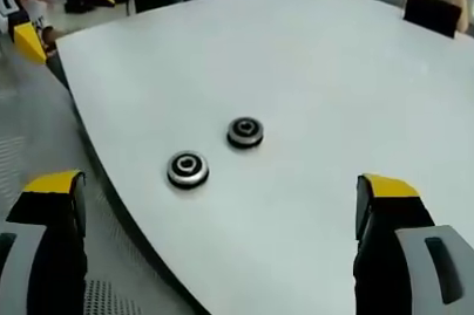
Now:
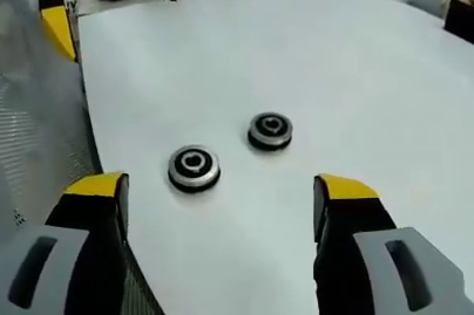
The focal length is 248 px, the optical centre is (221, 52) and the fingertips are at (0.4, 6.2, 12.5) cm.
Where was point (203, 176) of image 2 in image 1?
[196, 175]
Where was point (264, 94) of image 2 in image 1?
[236, 100]
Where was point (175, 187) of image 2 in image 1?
[174, 186]
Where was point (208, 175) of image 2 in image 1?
[199, 173]
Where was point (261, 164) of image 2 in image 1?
[241, 160]
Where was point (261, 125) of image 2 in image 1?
[237, 129]
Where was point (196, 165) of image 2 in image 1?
[189, 167]
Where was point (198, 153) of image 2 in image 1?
[190, 157]
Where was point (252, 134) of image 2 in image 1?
[231, 136]
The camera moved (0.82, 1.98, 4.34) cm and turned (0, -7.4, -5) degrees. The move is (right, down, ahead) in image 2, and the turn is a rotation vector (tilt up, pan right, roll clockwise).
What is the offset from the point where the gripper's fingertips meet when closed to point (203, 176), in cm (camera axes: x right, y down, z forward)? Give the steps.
In image 1: (196, 175)
Lens distortion: too large to triangulate
Depth by eye ≈ 17.5 cm
Right of the camera ≈ -1.4 cm
Down from the camera ≈ 9.6 cm
From the fingertips = (right, down, depth) - fingertips = (-1.4, 9.6, 17.5) - (0.4, 6.2, 12.5) = (-1.8, 3.4, 5.0) cm
Would closing now pinch that exact spot? no
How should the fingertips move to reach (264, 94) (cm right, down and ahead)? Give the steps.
In image 1: (236, 100)
Lens distortion: small
Corrected for the turn = (236, 100) rotated by (0, 7.4, 5) degrees = (264, 103)
Shift in y = 103 - 94 = 9 px, too small to triangulate
Depth by eye ≈ 30.6 cm
Right of the camera = (x - centre x) × depth / focal length = (264 - 221) × 30.6 / 248 = 5.3 cm
Down from the camera = (y - centre y) × depth / focal length = (94 - 52) × 30.6 / 248 = 5.2 cm
From the fingertips = (right, down, depth) - fingertips = (5.3, 5.2, 30.6) - (0.4, 6.2, 12.5) = (4.9, -1.0, 18.1) cm
Would closing now pinch that exact spot? no
